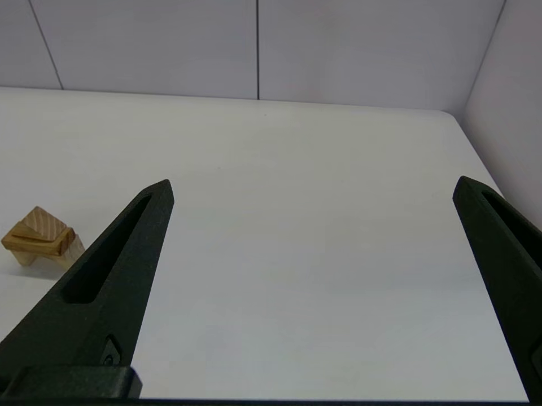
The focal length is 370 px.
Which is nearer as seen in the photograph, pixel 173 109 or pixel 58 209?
pixel 58 209

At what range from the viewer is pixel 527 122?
0.49 m

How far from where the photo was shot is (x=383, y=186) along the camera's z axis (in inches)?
19.75

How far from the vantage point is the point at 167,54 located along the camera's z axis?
0.67m

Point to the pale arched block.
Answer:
[73,248]

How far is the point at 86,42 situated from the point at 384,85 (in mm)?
551

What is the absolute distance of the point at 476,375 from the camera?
0.30 metres

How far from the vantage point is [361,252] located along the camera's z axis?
0.41 metres

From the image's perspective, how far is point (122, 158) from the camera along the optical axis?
0.56 meters

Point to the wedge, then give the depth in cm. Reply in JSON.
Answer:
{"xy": [39, 222], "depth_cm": 36.8}

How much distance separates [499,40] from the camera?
57.2 centimetres

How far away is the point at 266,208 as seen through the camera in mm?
464

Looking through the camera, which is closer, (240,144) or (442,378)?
(442,378)

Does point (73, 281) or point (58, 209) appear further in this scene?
point (58, 209)

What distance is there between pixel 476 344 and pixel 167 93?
2.143 ft

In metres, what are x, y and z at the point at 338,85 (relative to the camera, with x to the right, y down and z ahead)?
(0.126, -0.218, 0.676)

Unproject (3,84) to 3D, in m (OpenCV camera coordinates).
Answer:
(-0.541, -0.240, 0.743)

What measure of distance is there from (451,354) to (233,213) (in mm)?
277

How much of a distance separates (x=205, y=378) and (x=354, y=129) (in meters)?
0.47
